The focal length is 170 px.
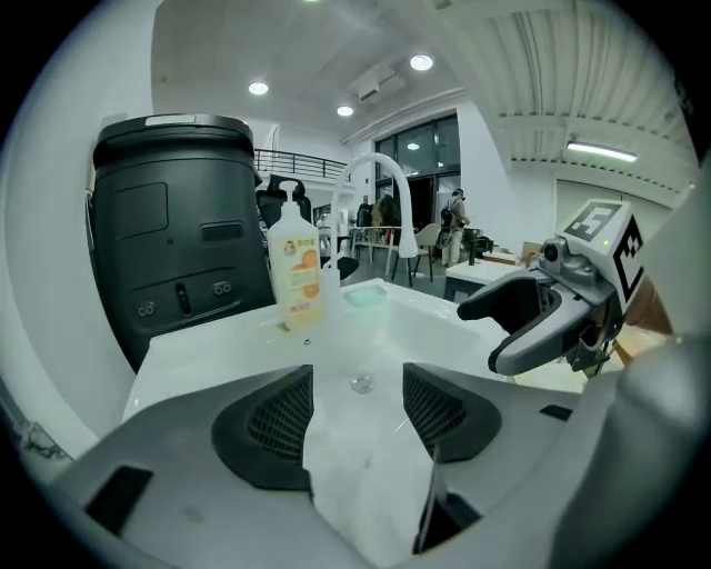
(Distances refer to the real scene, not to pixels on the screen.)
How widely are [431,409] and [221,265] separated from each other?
0.55m

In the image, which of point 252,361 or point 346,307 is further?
point 346,307

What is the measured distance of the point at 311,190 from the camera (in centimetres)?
554.8

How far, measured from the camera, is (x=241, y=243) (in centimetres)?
43.2

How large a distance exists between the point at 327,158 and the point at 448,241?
5587 millimetres

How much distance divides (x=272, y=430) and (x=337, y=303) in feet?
1.24

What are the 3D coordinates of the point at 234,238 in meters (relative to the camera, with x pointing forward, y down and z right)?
(0.413, -0.136, -0.363)

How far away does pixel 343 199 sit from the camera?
253.18 inches

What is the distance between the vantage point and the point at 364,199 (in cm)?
629.5

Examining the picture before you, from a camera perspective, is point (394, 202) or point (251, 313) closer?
point (251, 313)

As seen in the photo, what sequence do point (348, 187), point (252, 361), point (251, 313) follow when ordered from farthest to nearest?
point (348, 187), point (251, 313), point (252, 361)

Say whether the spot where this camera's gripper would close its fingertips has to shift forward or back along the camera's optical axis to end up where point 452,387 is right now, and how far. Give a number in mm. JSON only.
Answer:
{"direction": "back", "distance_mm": 54}

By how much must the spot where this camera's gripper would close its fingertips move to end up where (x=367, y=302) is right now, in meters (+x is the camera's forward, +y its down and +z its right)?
(0.369, -0.003, 0.012)

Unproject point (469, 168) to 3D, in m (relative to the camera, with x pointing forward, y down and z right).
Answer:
(3.435, -3.075, 2.865)

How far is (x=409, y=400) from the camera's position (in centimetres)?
8.0

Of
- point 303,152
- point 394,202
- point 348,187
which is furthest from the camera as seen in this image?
point 348,187

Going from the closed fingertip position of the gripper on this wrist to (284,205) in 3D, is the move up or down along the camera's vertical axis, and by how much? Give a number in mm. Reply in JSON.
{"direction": "up", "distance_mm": 207}

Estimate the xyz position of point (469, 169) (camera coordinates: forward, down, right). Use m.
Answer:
(3.442, -3.043, 2.862)

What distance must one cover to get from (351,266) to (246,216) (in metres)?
0.83

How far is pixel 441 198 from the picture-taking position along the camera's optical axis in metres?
4.56

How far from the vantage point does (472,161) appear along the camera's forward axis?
3306mm

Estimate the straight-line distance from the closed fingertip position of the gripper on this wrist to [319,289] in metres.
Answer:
0.28

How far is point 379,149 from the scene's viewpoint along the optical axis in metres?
5.65

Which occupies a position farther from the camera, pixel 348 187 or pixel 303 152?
pixel 348 187

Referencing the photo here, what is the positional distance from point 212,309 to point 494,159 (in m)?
5.50

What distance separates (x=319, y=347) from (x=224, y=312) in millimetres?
317

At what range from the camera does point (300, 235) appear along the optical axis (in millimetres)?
304
